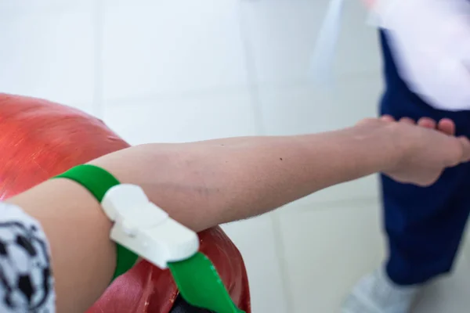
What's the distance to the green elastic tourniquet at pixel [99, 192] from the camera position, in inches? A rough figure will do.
19 in.
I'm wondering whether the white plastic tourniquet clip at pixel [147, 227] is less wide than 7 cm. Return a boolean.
True
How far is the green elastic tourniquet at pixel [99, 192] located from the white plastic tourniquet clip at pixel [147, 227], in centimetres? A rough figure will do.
5 cm.
